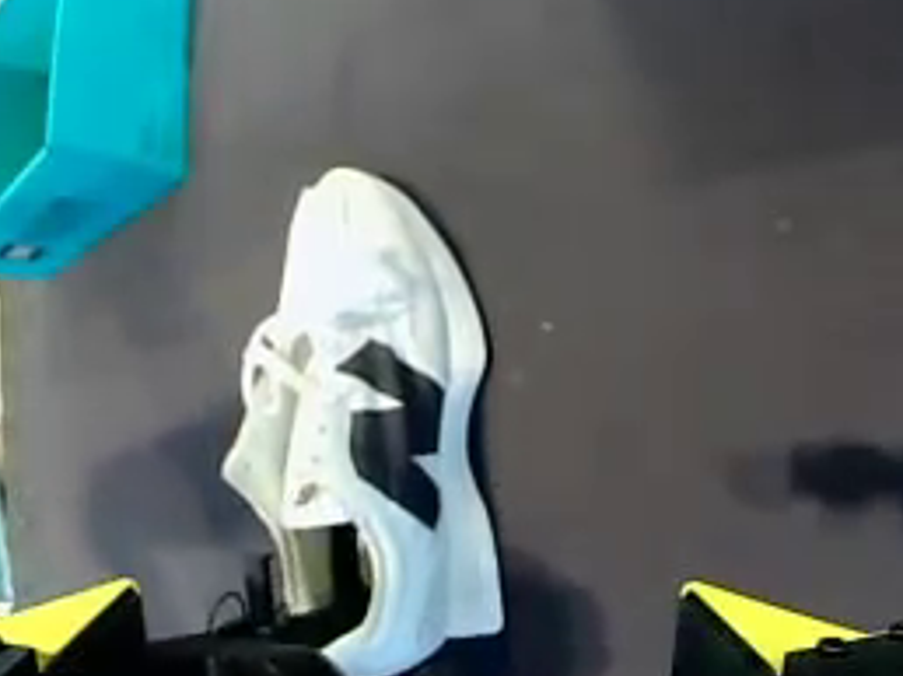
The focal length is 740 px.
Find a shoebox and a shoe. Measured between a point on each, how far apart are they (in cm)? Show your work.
Shoebox: at (71, 96), depth ≈ 54.5 cm
Shoe: at (358, 376), depth ≈ 36.4 cm
Offset in the image plane ≈ 33.6 cm
Depth offset = 54.5 - 36.4 = 18.1 cm
Total distance = √(offset in the image plane² + depth offset²) = √(33.6² + 18.1²) = 38.2 cm
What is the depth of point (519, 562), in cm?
38.6
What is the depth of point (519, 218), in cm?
39.7
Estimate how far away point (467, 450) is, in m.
0.41
